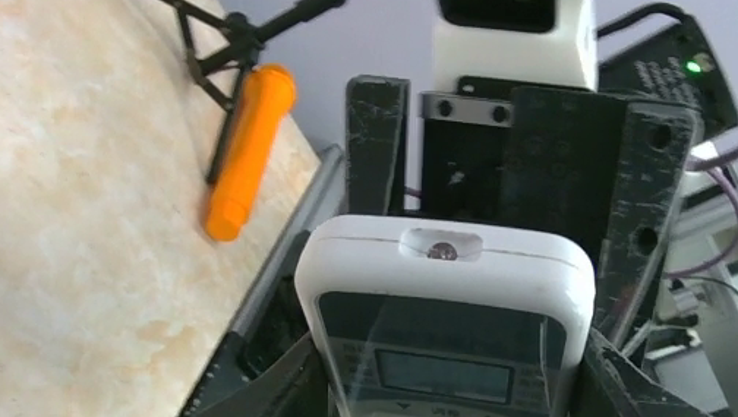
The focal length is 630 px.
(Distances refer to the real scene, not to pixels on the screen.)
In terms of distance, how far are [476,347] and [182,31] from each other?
19.86 inches

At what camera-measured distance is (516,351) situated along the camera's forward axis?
0.381ft

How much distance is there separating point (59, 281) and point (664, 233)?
1.039 feet

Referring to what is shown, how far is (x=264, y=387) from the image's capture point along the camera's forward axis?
0.107 metres

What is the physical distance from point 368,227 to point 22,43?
15.22 inches

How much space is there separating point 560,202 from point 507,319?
112 mm

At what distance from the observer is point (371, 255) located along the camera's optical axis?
0.112m

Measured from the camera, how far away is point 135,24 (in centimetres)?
54.6

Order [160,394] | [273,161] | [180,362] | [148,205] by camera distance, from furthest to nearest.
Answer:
[273,161]
[148,205]
[180,362]
[160,394]

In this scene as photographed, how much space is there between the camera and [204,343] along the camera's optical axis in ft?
1.466

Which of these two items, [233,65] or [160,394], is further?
[233,65]

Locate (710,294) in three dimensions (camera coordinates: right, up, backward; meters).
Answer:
(0.562, -0.140, -0.968)

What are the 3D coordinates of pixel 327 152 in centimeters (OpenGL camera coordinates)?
(-4.9, 6.8, -80.9)

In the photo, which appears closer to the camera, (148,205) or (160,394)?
(160,394)

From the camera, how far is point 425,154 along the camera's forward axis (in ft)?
0.783

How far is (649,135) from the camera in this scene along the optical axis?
0.189m

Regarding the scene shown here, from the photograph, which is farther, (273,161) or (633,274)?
(273,161)

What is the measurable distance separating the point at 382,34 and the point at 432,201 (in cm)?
54.9

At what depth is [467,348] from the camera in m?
0.119

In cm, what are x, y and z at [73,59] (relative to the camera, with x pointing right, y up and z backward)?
(-19.4, 9.8, -45.9)

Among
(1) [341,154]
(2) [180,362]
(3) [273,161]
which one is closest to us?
(2) [180,362]

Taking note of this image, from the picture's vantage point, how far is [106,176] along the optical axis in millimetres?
436

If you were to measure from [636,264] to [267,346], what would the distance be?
1.167ft
